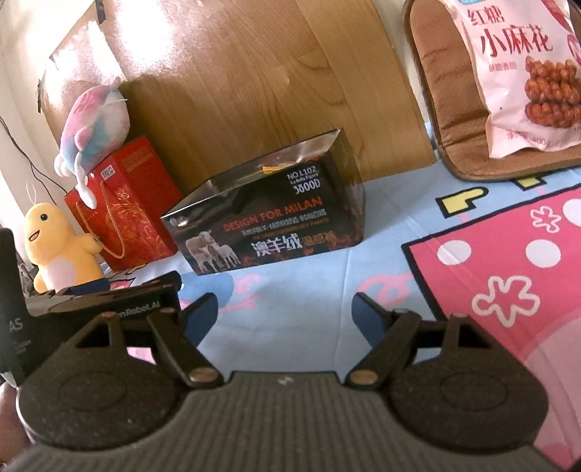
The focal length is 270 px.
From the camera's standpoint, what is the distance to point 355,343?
14.2 centimetres

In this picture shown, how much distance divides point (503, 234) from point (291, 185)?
0.17 meters

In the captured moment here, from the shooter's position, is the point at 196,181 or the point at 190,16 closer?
the point at 190,16

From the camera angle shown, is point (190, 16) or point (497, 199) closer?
point (497, 199)

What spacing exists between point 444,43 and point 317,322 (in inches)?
13.55

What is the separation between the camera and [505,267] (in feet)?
0.41

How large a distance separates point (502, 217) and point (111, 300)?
28.3cm

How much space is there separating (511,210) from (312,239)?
17.4 cm

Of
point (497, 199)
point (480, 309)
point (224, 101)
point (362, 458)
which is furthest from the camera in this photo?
point (224, 101)

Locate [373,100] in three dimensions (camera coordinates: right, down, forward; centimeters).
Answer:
(11.9, -17.6, 31.1)

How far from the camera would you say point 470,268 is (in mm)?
141

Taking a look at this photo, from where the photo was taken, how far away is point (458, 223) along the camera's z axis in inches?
7.15

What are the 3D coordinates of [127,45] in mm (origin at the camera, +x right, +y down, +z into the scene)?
(-270, -325, 324)

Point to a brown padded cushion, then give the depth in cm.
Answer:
(446, 108), 27.6 cm

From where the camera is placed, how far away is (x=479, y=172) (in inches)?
8.30

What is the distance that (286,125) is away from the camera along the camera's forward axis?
364 mm

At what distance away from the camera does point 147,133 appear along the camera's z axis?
42.0 cm

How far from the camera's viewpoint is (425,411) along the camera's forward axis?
0.04m
